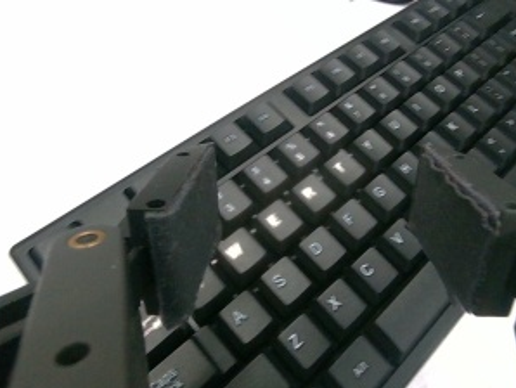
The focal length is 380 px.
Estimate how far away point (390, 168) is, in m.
0.164
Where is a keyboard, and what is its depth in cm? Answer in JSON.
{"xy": [501, 80], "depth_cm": 20.0}
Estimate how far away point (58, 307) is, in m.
0.058
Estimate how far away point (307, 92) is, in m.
0.176
